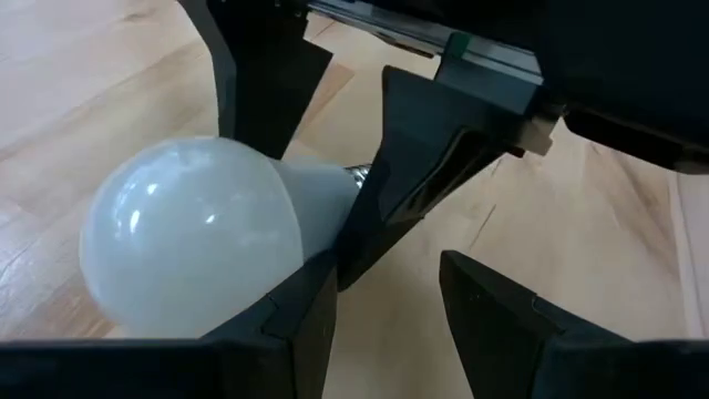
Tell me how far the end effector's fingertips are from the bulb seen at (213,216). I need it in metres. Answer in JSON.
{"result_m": 0.053}
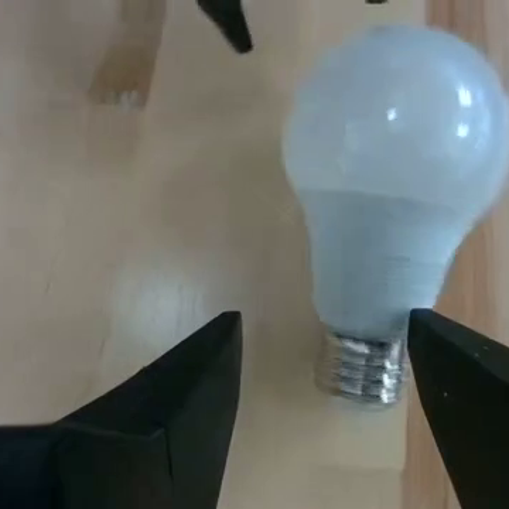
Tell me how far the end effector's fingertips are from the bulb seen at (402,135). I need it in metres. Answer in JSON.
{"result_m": 0.047}
